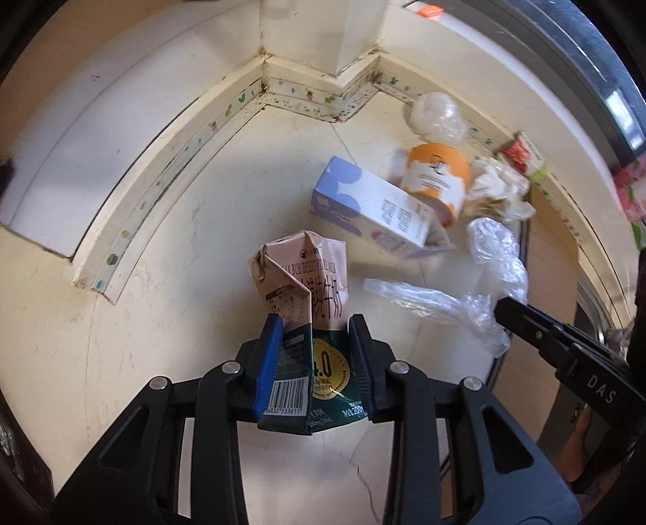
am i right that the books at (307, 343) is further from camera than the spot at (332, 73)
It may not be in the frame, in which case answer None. None
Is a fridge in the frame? Nope
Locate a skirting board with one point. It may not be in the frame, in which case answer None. (170, 170)
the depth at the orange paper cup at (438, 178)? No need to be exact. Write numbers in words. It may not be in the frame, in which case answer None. Seventeen centimetres
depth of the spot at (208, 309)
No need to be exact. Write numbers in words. Seventeen centimetres
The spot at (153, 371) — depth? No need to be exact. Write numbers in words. Fifteen centimetres
